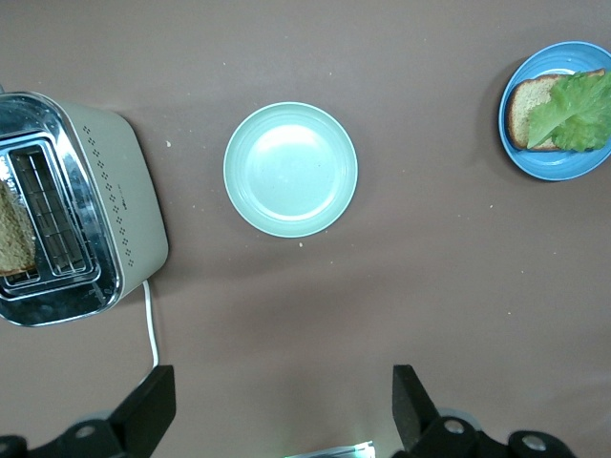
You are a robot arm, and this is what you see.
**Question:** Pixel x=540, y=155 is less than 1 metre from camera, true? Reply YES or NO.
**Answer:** YES

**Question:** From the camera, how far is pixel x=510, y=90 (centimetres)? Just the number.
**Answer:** 55

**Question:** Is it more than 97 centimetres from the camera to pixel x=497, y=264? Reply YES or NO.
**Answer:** NO

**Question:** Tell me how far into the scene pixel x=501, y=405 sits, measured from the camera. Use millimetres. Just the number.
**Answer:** 672

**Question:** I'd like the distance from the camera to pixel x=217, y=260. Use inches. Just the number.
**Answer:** 23

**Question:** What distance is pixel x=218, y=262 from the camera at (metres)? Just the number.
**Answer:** 0.60

